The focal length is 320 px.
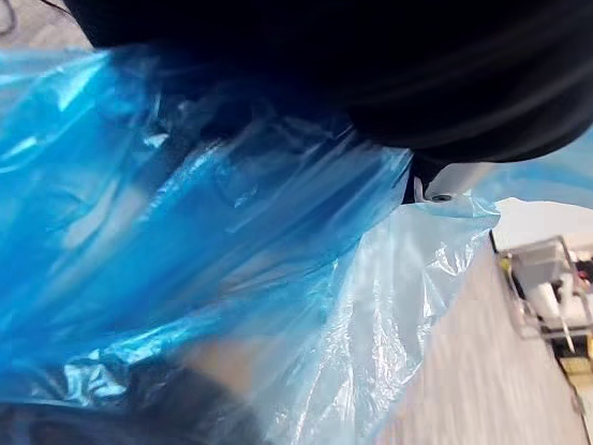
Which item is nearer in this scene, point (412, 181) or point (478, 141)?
point (478, 141)

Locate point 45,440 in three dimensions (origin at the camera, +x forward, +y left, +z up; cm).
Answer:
(10.4, 8.2, -7.1)

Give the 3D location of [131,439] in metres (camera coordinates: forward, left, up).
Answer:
(0.124, 0.063, -0.083)

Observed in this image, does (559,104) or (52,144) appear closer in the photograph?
(559,104)

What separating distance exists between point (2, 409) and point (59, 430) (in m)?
0.020

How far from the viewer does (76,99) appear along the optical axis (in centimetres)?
12.2

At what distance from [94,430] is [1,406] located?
0.103 ft

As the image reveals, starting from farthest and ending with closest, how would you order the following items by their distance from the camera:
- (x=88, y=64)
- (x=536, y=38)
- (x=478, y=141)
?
(x=88, y=64) > (x=478, y=141) > (x=536, y=38)

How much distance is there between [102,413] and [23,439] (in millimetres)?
23

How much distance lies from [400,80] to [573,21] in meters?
0.030

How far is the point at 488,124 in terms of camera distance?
79mm

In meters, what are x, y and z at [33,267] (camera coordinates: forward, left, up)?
(0.115, 0.094, -0.016)

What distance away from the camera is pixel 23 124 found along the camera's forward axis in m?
0.125

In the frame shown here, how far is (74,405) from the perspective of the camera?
0.110 m

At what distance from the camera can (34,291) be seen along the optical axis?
0.114 meters

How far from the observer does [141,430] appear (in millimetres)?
138

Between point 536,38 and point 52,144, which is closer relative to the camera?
point 536,38

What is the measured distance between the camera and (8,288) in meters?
0.114

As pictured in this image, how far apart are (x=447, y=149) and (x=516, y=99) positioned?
26 millimetres

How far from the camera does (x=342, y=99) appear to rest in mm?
88

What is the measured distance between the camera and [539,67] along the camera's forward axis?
63 mm

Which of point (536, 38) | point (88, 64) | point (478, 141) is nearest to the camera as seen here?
point (536, 38)

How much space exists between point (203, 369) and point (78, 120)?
0.415ft
